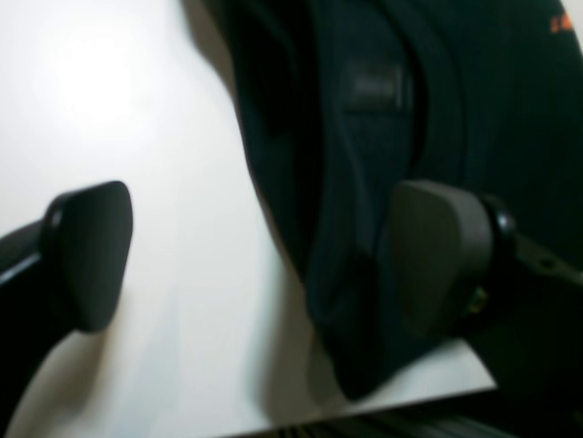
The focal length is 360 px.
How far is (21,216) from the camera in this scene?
0.127m

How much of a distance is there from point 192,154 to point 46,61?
6.8cm

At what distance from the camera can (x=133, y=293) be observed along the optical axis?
0.145m

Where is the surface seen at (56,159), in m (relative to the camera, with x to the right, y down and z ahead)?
(-0.092, -0.023, 0.136)

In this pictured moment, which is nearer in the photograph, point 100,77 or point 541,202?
point 100,77

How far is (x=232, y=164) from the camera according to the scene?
0.174 meters

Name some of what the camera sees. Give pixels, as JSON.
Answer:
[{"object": "T-shirt", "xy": [464, 118]}]

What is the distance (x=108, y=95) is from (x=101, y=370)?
0.112 meters

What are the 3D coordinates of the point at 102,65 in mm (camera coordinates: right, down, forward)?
(-81, -66, 150)

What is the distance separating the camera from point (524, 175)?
225mm

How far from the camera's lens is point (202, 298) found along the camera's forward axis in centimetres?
15.9

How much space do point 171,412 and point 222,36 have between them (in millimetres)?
175

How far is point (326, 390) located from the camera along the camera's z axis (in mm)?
183

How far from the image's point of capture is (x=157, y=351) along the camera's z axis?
147 millimetres

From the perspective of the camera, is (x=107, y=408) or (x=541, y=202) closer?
(x=107, y=408)

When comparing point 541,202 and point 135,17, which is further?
point 541,202

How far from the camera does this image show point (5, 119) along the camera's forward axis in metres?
0.130
